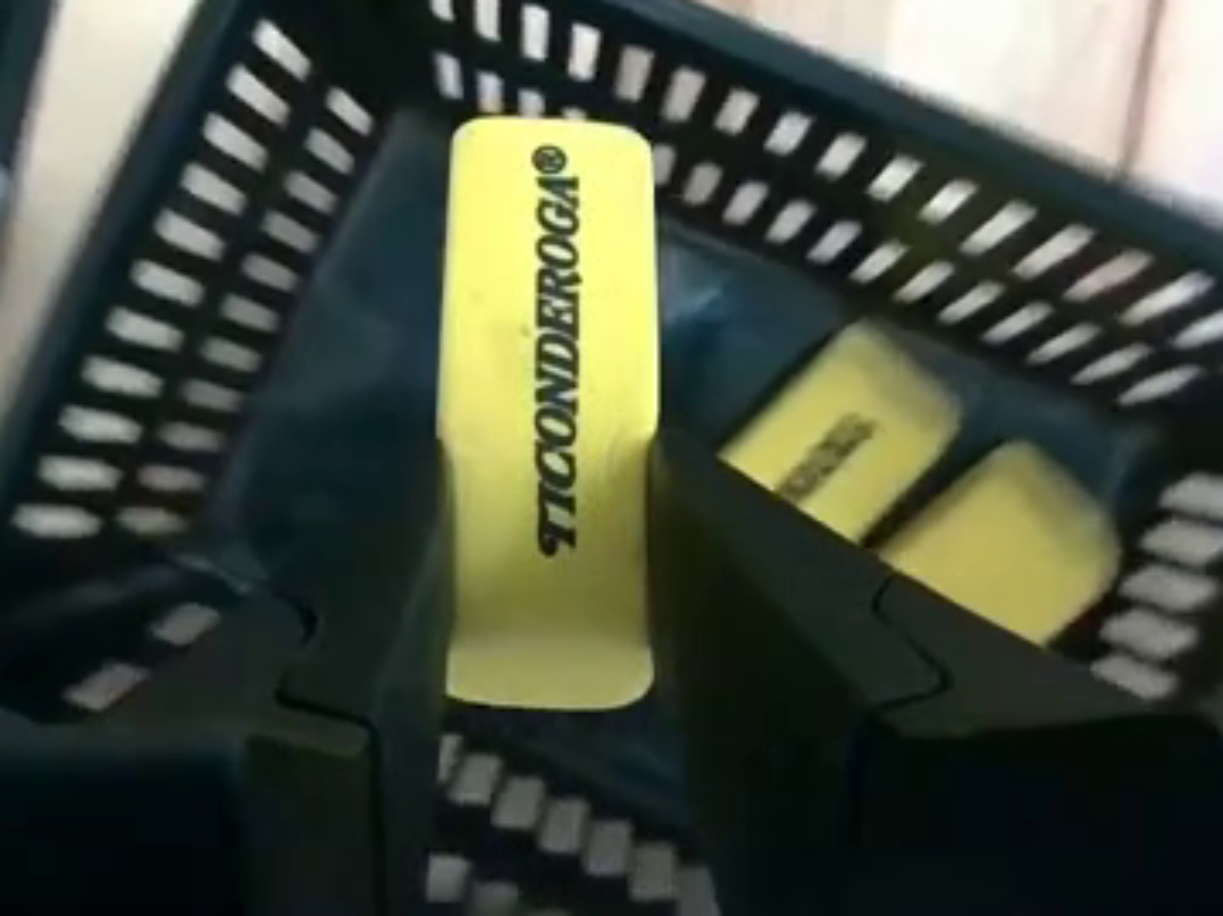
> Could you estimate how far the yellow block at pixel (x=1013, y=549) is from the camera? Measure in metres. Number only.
0.157
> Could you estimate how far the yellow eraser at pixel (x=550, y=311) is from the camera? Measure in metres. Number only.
0.107
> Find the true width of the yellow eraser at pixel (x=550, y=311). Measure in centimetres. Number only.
2.0
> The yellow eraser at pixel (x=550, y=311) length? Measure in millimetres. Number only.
58
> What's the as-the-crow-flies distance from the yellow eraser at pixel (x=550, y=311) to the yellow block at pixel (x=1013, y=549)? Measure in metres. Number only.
0.092
